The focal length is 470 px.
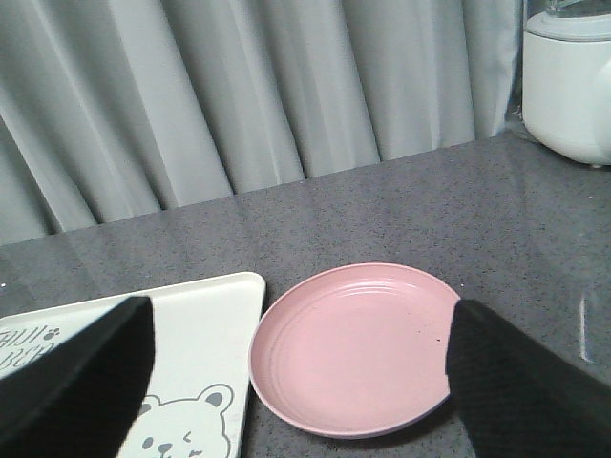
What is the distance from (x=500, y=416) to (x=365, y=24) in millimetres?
691

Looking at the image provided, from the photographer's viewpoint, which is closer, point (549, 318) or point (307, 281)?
point (549, 318)

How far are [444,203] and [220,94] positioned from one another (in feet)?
1.256

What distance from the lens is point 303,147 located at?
2.602 ft

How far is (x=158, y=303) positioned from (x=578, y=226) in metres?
0.489

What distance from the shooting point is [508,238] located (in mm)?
533

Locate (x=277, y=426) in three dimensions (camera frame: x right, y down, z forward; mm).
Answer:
(-22, 172, 390)

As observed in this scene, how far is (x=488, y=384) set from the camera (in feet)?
0.329

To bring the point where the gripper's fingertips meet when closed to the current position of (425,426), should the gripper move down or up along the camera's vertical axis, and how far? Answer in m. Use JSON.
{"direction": "down", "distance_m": 0.128}

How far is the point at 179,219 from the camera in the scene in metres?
0.784

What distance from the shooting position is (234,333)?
49.5 cm

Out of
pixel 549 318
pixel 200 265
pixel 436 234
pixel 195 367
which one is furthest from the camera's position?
pixel 200 265

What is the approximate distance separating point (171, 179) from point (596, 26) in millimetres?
636

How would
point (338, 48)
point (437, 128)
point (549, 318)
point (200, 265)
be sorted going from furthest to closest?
1. point (437, 128)
2. point (338, 48)
3. point (200, 265)
4. point (549, 318)

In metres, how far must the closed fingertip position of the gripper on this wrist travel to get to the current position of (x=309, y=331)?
0.356

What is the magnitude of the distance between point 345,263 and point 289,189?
25.5 cm

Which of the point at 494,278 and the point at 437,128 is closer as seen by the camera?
the point at 494,278

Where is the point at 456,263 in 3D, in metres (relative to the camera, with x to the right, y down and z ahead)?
(0.166, 0.052, 0.515)

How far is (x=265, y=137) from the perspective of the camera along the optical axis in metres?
0.777

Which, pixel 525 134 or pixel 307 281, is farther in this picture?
pixel 525 134

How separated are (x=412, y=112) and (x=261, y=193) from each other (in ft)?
0.927

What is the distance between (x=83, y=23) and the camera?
2.264 ft

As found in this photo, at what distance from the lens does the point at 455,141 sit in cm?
77.6

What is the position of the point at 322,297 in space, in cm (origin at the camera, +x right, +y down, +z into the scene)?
(1.9, 8.5, 49.7)

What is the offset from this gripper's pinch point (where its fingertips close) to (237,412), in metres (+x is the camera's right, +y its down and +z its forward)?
(-0.057, 0.138, 0.287)

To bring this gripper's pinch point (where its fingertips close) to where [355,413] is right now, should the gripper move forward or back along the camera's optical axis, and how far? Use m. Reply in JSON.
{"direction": "forward", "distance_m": 0.255}

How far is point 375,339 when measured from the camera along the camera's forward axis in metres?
0.440
